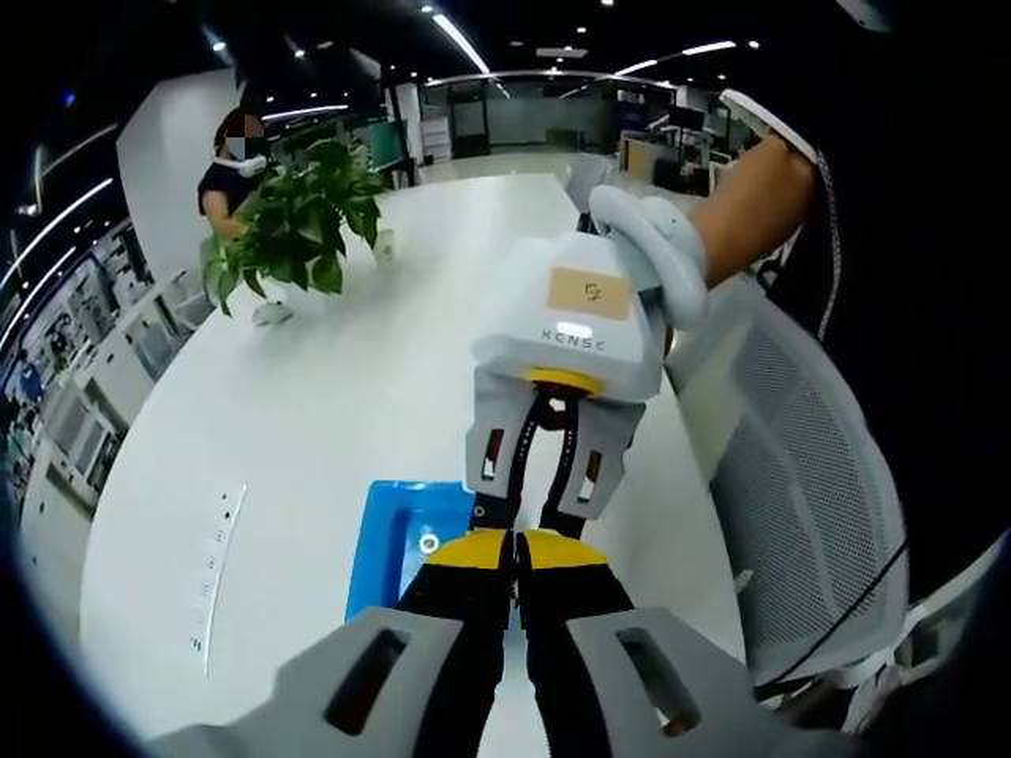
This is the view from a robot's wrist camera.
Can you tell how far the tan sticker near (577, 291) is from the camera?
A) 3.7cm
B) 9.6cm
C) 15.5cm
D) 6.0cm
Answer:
B
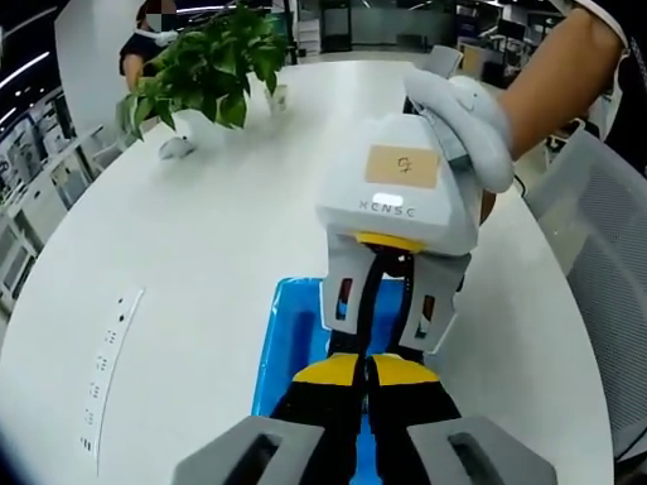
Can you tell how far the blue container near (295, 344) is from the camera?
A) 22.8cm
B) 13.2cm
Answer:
A
